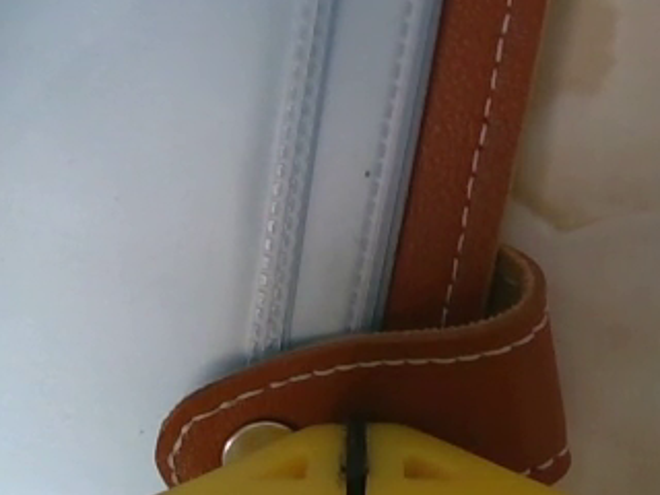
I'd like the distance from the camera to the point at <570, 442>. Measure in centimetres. 9.4
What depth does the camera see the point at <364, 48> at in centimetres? 7.8
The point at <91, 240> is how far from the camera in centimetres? 9.2
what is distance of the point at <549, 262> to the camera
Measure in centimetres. 9.0
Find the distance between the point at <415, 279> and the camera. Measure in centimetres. 8.5
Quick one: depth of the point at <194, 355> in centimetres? 9.1
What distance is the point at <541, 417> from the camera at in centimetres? 8.5
